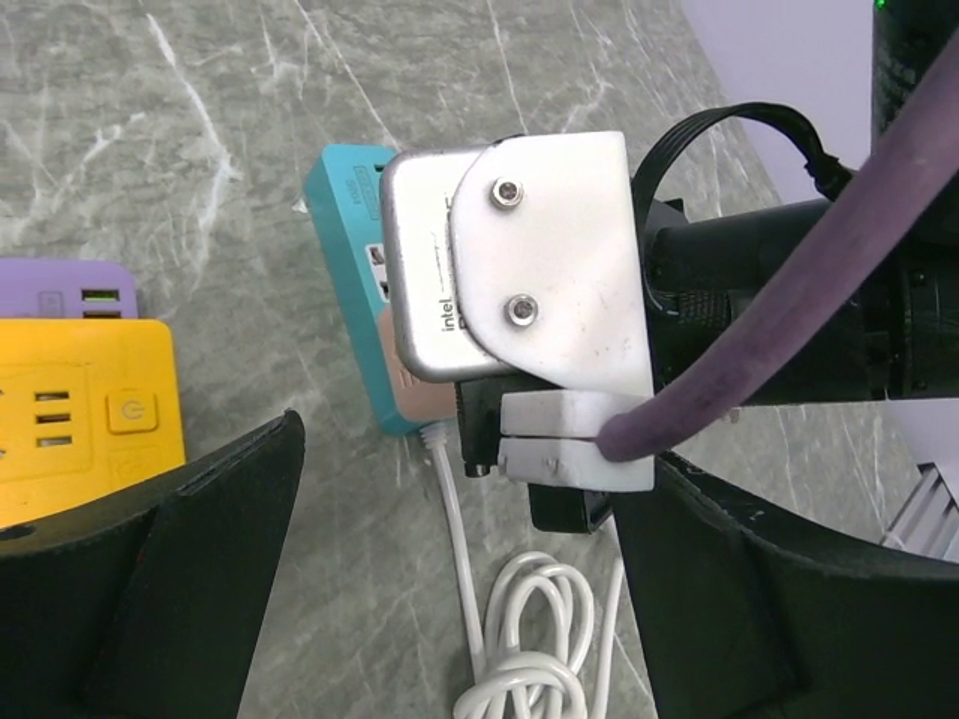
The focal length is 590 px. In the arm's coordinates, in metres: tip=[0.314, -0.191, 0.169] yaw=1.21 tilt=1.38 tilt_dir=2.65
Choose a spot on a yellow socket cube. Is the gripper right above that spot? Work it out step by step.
Yellow socket cube: at (83, 412)
Where the gripper would land: (454, 432)
Offset right in the picture: about -0.082 m
Offset up in the picture: about 0.008 m
Picture right, in the arm's axes = (cos(yaw), sin(yaw)) = (cos(1.21), sin(1.21)) = (0.353, 0.936)
Picture up, in the arm's axes = (-sin(yaw), cos(yaw)) = (-0.936, 0.353)
Move = offset right * picture right + offset up * picture up = -0.082 * (0.353, 0.936) + 0.008 * (-0.936, 0.353) = (-0.036, -0.074) m
Target = tip + move = (0.314, -0.191) + (-0.036, -0.074) = (0.278, -0.265) m
Distance to move = sqrt((-0.036)^2 + (-0.074)^2) = 0.082 m
Lined up (within 0.02 m)? 0.082 >= 0.02, so no
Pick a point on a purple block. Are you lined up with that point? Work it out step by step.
Purple block: at (68, 285)
Where the gripper would land: (454, 432)
Offset right in the picture: about -0.103 m
Offset up in the picture: about 0.073 m
Picture right, in the arm's axes = (cos(yaw), sin(yaw)) = (cos(1.21), sin(1.21)) = (0.353, 0.936)
Picture up, in the arm's axes = (-sin(yaw), cos(yaw)) = (-0.936, 0.353)
Move = offset right * picture right + offset up * picture up = -0.103 * (0.353, 0.936) + 0.073 * (-0.936, 0.353) = (-0.105, -0.071) m
Target = tip + move = (0.314, -0.191) + (-0.105, -0.071) = (0.209, -0.262) m
Distance to move = sqrt((-0.105)^2 + (-0.071)^2) = 0.127 m
Lined up (within 0.02 m)? 0.127 >= 0.02, so no
